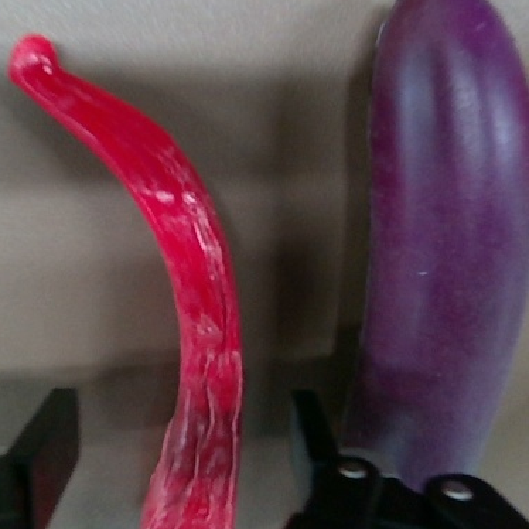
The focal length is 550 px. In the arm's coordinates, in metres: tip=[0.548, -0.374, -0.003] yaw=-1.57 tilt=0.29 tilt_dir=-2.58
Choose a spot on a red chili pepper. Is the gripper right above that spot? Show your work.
Red chili pepper: pixel (184, 286)
Where the gripper would land: (183, 415)
Error right in the picture ≈ 0.001 m
Error up in the picture ≈ 0.049 m
Picture right, in the arm's axes = (cos(yaw), sin(yaw)) = (cos(-1.57), sin(-1.57)) = (0.001, -1.000)
Picture up, in the arm's axes = (-sin(yaw), cos(yaw)) = (1.000, 0.001)
Move = error right × picture right + error up × picture up = 0.001 × (0.001, -1.000) + 0.049 × (1.000, 0.001) = (0.049, -0.001) m
New position = tip + move = (0.548, -0.374) + (0.049, -0.001) = (0.597, -0.375) m
Length of the move = √(0.049² + (-0.001)²) = 0.049 m
Lined up (within 0.02 m)? 0.049 ≥ 0.02, so no
